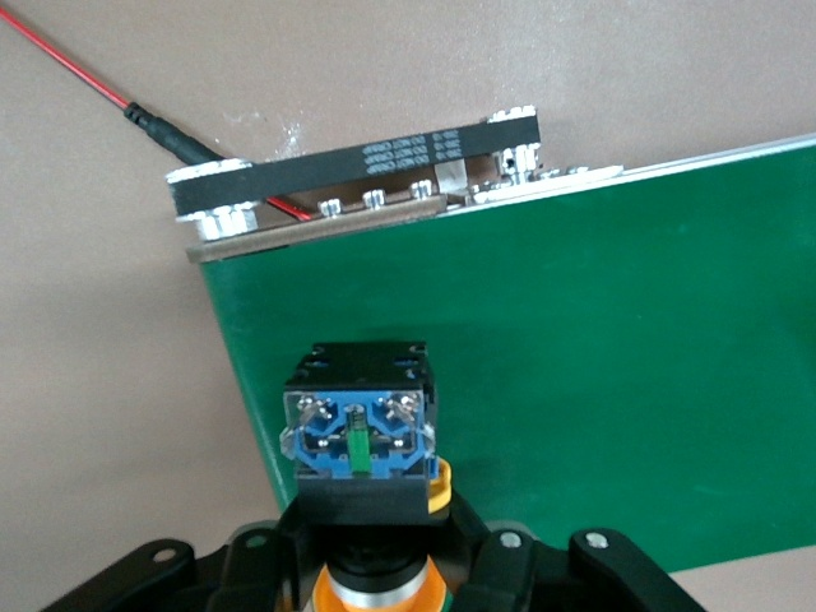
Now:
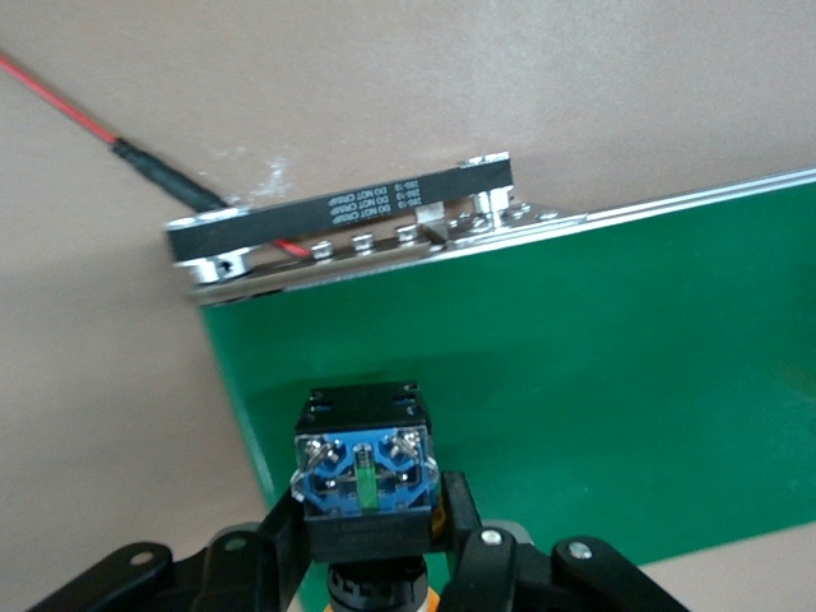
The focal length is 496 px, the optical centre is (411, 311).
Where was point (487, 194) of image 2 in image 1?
[512, 152]
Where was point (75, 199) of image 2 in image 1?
[91, 167]
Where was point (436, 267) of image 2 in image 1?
[453, 222]
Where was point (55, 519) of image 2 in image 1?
[70, 497]
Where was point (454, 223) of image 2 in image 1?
[476, 187]
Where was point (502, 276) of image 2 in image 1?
[527, 234]
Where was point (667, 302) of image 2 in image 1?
[715, 267]
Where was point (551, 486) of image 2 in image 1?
[582, 473]
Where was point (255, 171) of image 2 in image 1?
[270, 138]
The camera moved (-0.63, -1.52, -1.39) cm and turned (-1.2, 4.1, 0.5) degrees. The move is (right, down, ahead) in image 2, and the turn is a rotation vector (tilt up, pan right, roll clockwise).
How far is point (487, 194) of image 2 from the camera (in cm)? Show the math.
In image 1: (512, 152)
Lens distortion: small
With the camera's turn undone = (512, 152) rotated by (1.2, -4.1, -0.5) degrees = (475, 142)
Parallax in y = 142 - 194 = -52 px
Pixels from centre = 142 - 311 = -169 px
Depth = (focal length · move down - pixels from centre · move ahead) / parallax = (496 · (-1.52) - (-169) · (-1.39)) / (-52) = (-753.92 - 234.91) / (-52) = -988.83 / (-52) = 19.0 cm
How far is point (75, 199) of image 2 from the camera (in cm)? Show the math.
In image 1: (91, 167)
Lens distortion: small
With the camera's turn undone = (91, 167) rotated by (1.2, -4.1, -0.5) degrees = (34, 151)
Parallax in y = 151 - 199 = -48 px
Pixels from centre = 151 - 311 = -160 px
Depth = (focal length · move down - pixels from centre · move ahead) / parallax = (496 · (-1.52) - (-160) · (-1.39)) / (-48) = (-753.92 - 222.4) / (-48) = -976.32 / (-48) = 20.3 cm
